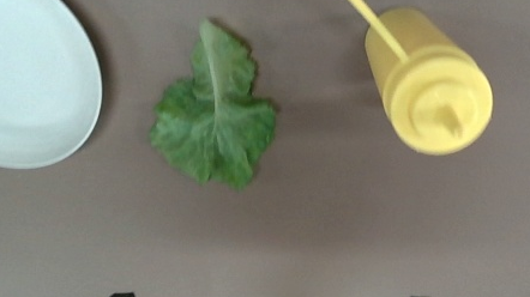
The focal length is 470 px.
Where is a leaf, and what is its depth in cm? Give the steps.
Position in the image: (212, 131)
Edge pixels: (173, 84), (271, 138)
Apparent size = √((271 - 173)² + (138 - 84)²) = 112 px
Real size ≈ 10.8 cm
Distance = focal length × real size / apparent size = 470 × 10.8 / 112 = 45.3 cm
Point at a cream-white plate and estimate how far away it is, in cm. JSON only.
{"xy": [10, 66], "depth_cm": 43.7}
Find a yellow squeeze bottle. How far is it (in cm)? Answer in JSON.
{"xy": [433, 86], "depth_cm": 26.6}
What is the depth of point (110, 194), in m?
0.503
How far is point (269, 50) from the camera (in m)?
0.432
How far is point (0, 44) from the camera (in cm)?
42.8
